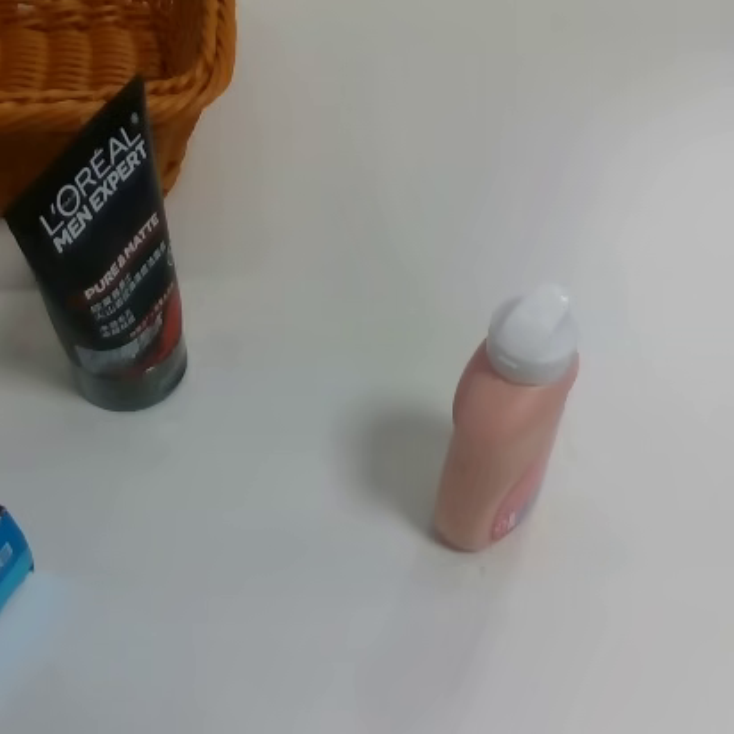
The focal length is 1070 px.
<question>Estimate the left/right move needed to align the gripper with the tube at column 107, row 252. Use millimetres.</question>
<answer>left: 78 millimetres</answer>
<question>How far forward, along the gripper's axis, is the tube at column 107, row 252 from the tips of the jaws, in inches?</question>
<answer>10.6 inches</answer>
